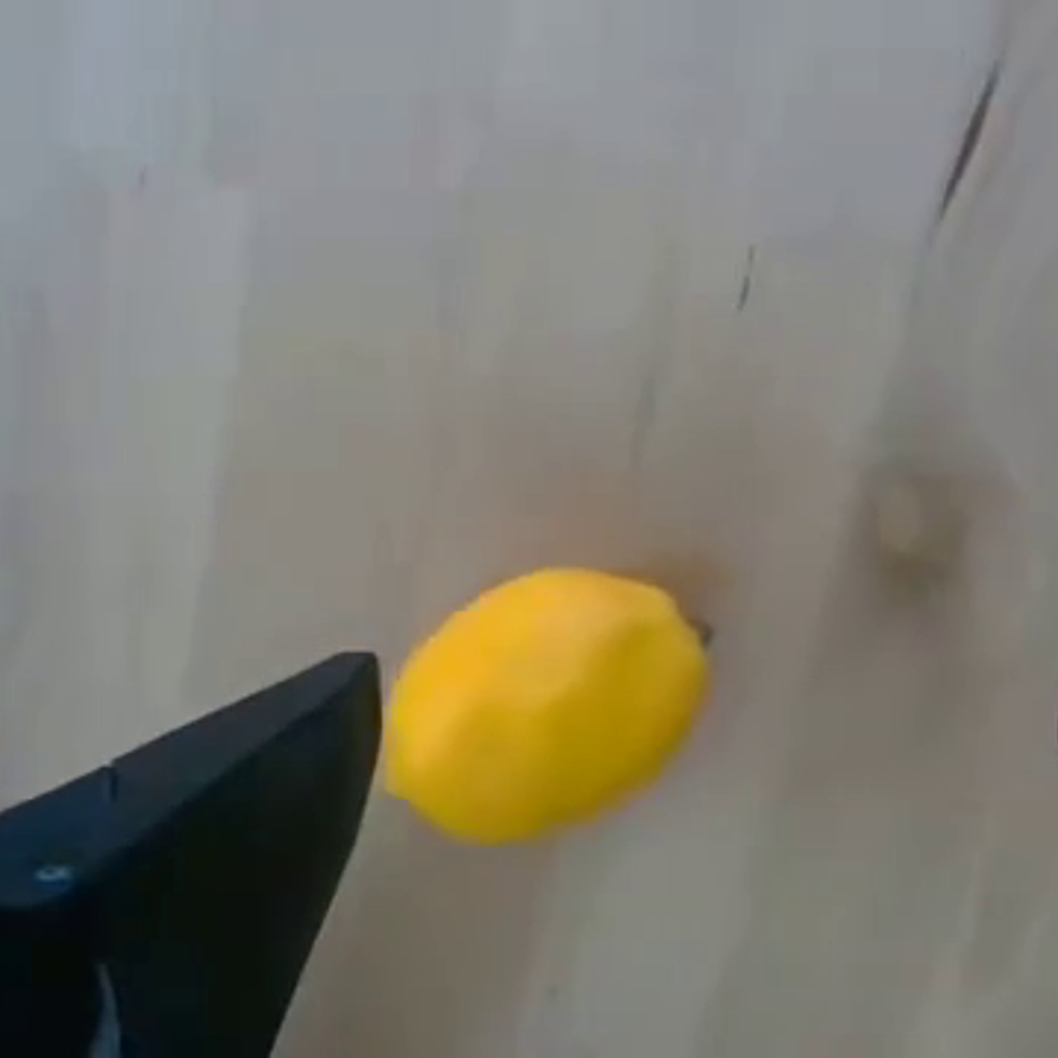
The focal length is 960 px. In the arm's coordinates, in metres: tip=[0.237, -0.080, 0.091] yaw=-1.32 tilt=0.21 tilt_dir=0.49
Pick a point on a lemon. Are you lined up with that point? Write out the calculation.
Lemon: at (548, 700)
Spot straight below the gripper: (676, 558)
Gap right in the picture: about -0.025 m
Gap up in the picture: about -0.020 m
Picture right, in the arm's axes = (cos(yaw), sin(yaw)) = (cos(-1.32), sin(-1.32)) = (0.248, -0.969)
Picture up, in the arm's axes = (-sin(yaw), cos(yaw)) = (0.969, 0.248)
Move = gap right * picture right + gap up * picture up = -0.025 * (0.248, -0.969) + (-0.020) * (0.969, 0.248) = (-0.026, 0.019) m
Goal = tip + move = (0.237, -0.080) + (-0.026, 0.019) = (0.211, -0.061) m
Length of the move = sqrt((-0.026)^2 + 0.019^2) = 0.032 m
Lined up (within 0.02 m)? 0.032 >= 0.02, so no
